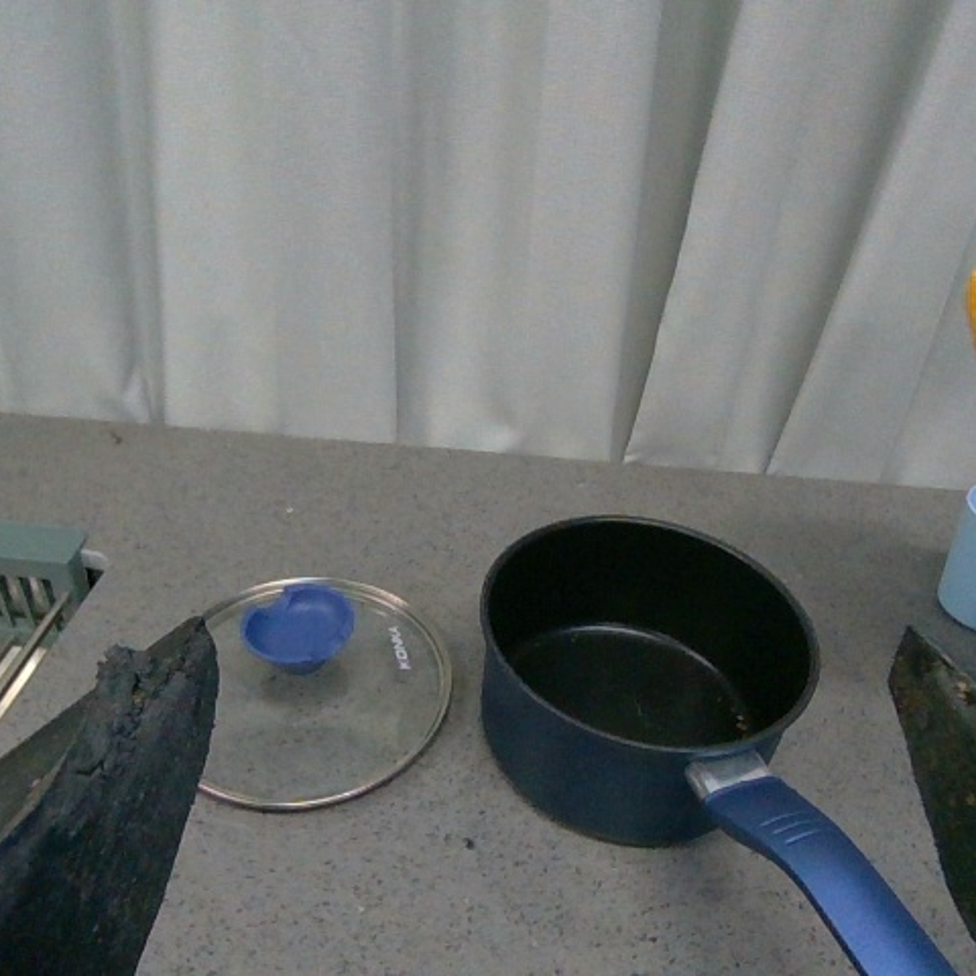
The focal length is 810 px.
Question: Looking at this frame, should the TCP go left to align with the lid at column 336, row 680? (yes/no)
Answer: yes

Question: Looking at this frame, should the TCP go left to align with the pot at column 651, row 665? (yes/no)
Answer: no

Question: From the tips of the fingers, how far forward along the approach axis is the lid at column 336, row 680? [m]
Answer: 0.284 metres along the approach axis.

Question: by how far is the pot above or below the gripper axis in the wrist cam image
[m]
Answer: Just 0.272 metres down.

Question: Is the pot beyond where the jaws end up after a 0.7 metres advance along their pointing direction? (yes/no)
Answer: no

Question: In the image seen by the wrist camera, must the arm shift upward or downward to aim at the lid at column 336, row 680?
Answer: Direction: down.

